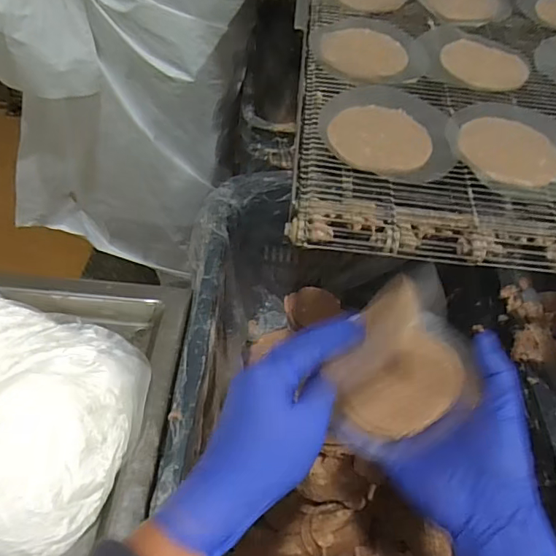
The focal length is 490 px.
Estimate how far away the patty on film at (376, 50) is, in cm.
50.0
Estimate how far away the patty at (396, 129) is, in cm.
42.6
